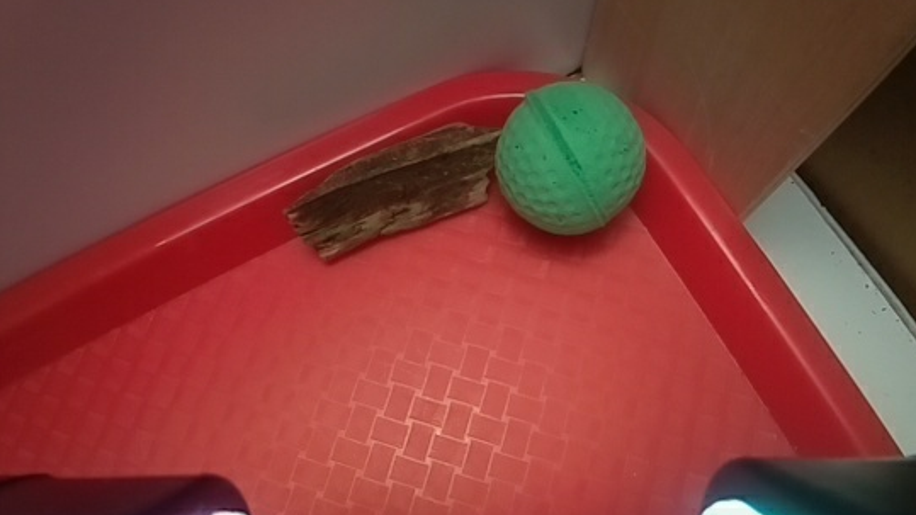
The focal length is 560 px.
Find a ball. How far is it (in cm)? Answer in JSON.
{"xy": [573, 150], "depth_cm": 13.8}
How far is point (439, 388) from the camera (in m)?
0.157
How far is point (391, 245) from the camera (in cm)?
17.1
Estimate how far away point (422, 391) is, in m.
0.156
